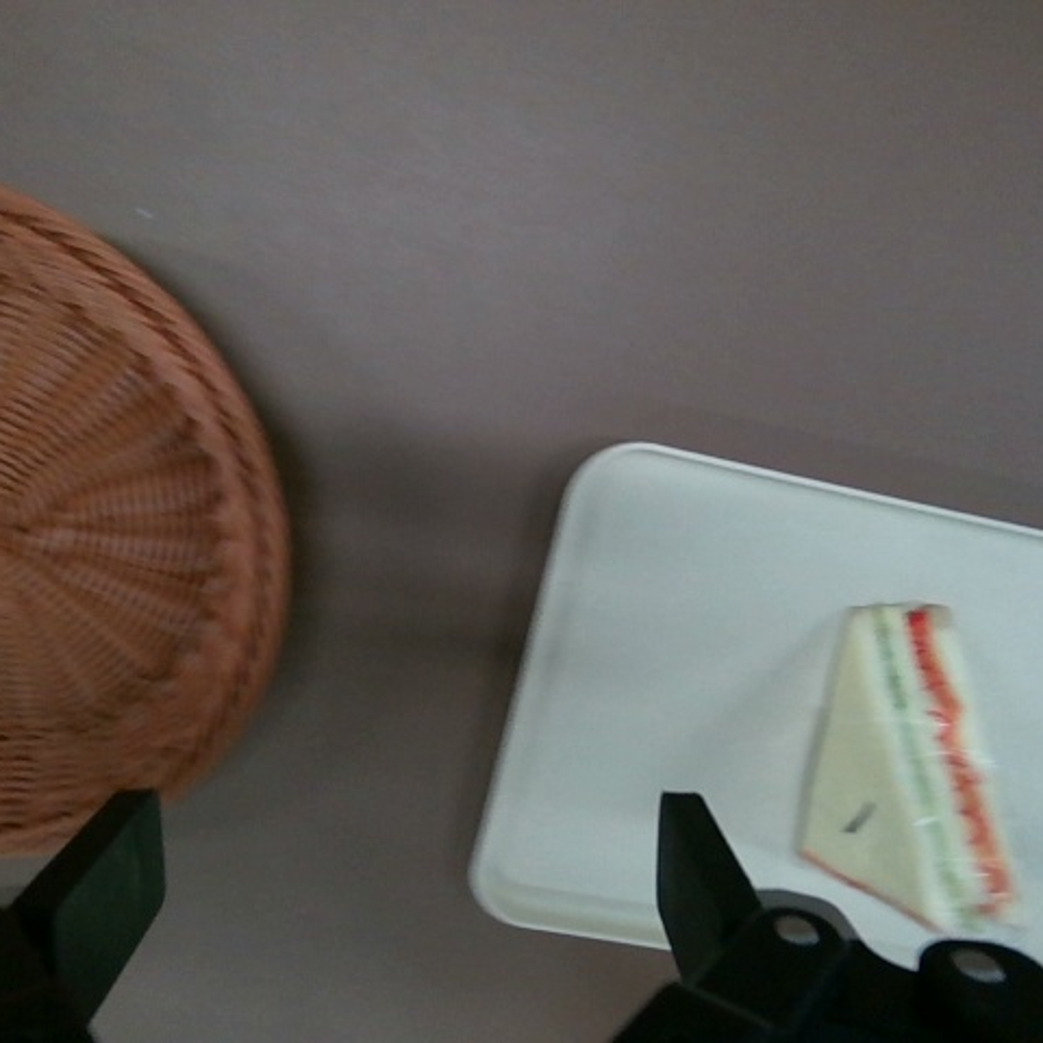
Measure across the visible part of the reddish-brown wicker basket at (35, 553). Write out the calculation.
Physical size ≈ 27.5 cm
Opposite edges: (33, 203), (33, 848)
Size in the image = 848 - 203 = 645 px
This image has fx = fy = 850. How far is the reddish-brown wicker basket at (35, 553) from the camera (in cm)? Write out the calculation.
Depth = focal length · physical size / size in the image = 850 · 27.5 / 645 = 36.2 cm
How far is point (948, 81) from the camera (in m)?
0.361
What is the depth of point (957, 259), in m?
0.379
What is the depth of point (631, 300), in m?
0.380
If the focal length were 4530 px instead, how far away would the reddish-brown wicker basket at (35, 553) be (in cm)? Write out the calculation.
Depth = focal length · physical size / size in the image = 4530 · 27.5 / 645 = 193.1 cm
